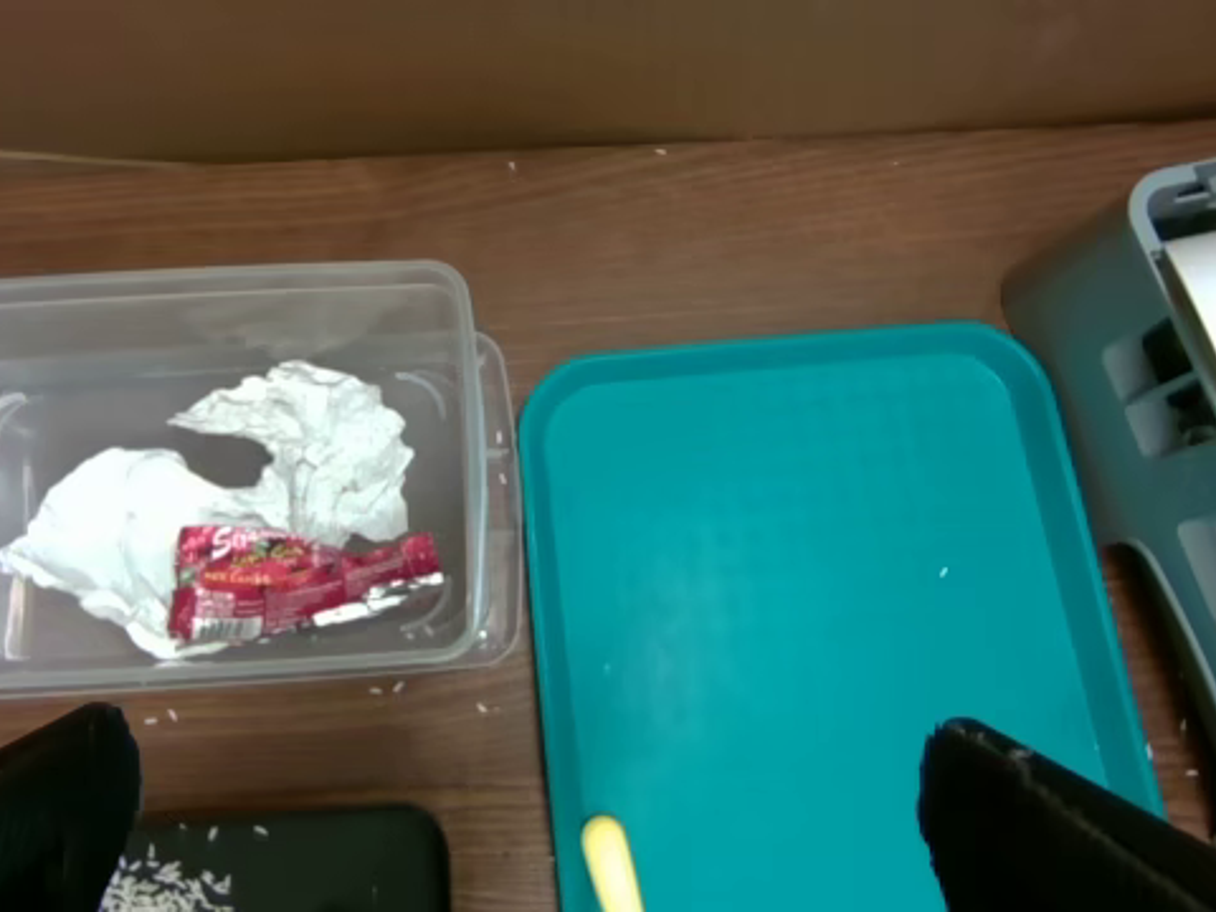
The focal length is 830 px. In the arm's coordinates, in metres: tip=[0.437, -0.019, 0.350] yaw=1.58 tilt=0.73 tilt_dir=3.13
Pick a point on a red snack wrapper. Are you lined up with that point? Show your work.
Red snack wrapper: at (267, 583)
Going straight down, the gripper lands at: (518, 704)
Offset right in the picture ≈ -0.128 m
Offset up in the picture ≈ 0.057 m
Picture right, in the arm's axes = (cos(yaw), sin(yaw)) = (cos(1.58), sin(1.58)) = (-0.009, 1.000)
Picture up, in the arm's axes = (-sin(yaw), cos(yaw)) = (-1.000, -0.009)
Move = offset right × picture right + offset up × picture up = -0.128 × (-0.009, 1.000) + 0.057 × (-1.000, -0.009) = (-0.056, -0.129) m
New position = tip + move = (0.437, -0.019) + (-0.056, -0.129) = (0.381, -0.148) m
Length of the move = √((-0.056)² + (-0.129)²) = 0.141 m
Lined up (within 0.02 m)? 0.141 ≥ 0.02, so no
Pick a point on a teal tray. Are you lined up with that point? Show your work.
Teal tray: at (819, 583)
Going straight down, the gripper lands at: (518, 704)
Offset right in the picture ≈ 0.164 m
Offset up in the picture ≈ 0.065 m
Picture right, in the arm's axes = (cos(yaw), sin(yaw)) = (cos(1.58), sin(1.58)) = (-0.009, 1.000)
Picture up, in the arm's axes = (-sin(yaw), cos(yaw)) = (-1.000, -0.009)
Move = offset right × picture right + offset up × picture up = 0.164 × (-0.009, 1.000) + 0.065 × (-1.000, -0.009) = (-0.066, 0.163) m
New position = tip + move = (0.437, -0.019) + (-0.066, 0.163) = (0.371, 0.144) m
Length of the move = √((-0.066)² + 0.163²) = 0.176 m
Lined up (within 0.02 m)? 0.176 ≥ 0.02, so no
